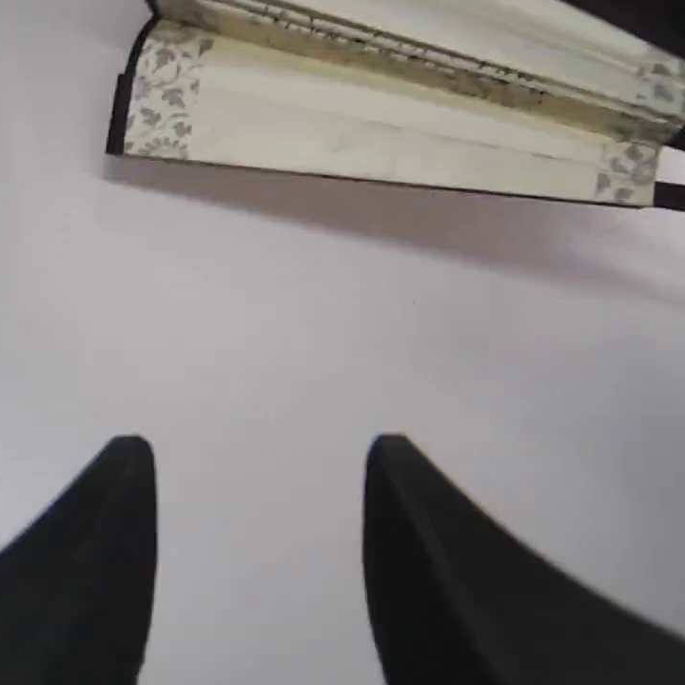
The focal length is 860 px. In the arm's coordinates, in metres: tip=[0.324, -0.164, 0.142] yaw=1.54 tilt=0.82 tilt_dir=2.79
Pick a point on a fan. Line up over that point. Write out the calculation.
Fan: pixel (393, 125)
Spot straight below the gripper: (76, 595)
Offset right in the image ≈ 0.085 m
Offset up in the image ≈ 0.149 m
Image right, in the arm's axes = (cos(yaw), sin(yaw)) = (cos(1.54), sin(1.54)) = (0.031, 1.000)
Image up, in the arm's axes = (-sin(yaw), cos(yaw)) = (-1.000, 0.031)
Move = offset right · image right + offset up · image up = 0.085 · (0.031, 1.000) + 0.149 · (-1.000, 0.031) = (-0.146, 0.090) m
Target = tip + move = (0.324, -0.164) + (-0.146, 0.090) = (0.178, -0.074) m
Distance to move = √((-0.146)² + 0.090²) = 0.172 m
Lined up already (within 0.02 m)? 0.172 ≥ 0.02, so no
